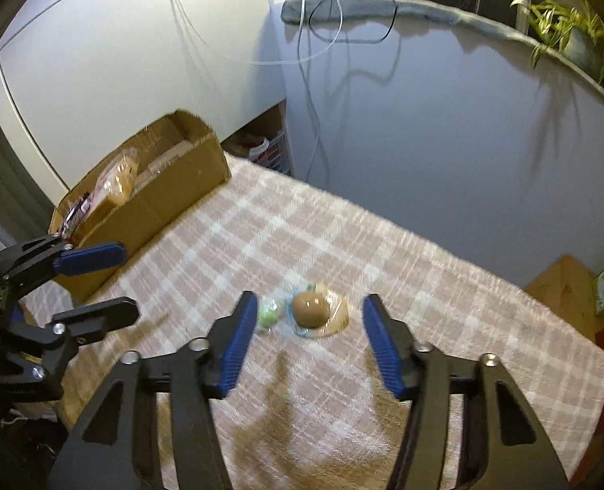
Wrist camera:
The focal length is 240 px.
**The box at (x=155, y=207) — depth?**
220 millimeters

**The small wrapped snack at (x=312, y=311) — depth?**
167 millimeters

**The checked tablecloth at (x=424, y=303) — depth?**
170 millimeters

**The point at (x=137, y=72) — depth?**
293 millimeters

